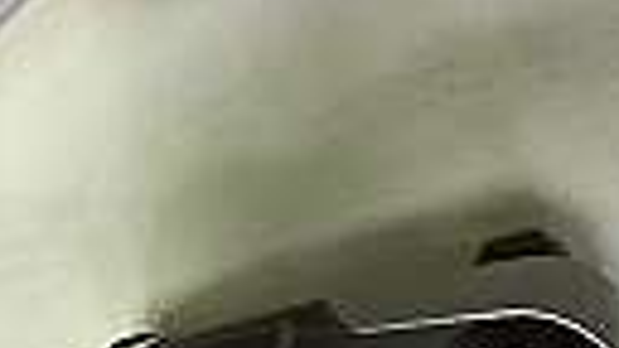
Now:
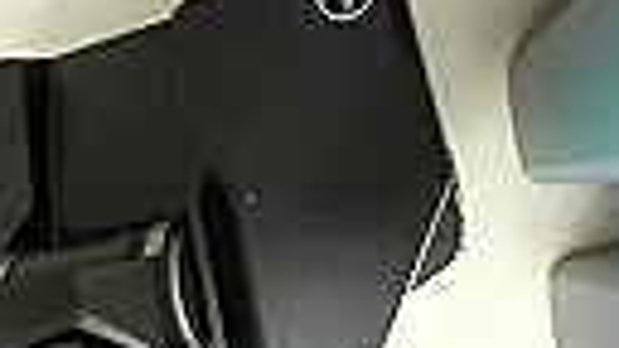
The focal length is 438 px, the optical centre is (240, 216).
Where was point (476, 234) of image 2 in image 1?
out of view
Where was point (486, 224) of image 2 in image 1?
out of view
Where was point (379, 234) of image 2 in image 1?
out of view
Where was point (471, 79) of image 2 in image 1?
out of view
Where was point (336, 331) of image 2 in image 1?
out of view
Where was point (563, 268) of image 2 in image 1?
out of view
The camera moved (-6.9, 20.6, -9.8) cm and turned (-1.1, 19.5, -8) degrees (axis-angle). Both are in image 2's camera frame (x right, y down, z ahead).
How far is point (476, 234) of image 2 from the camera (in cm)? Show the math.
Same point in image 1: out of view, so can't triangulate
Depth by eye ≈ 62.1 cm
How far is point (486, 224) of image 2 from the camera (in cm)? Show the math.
Same point in image 1: out of view, so can't triangulate
Depth by eye ≈ 62.0 cm
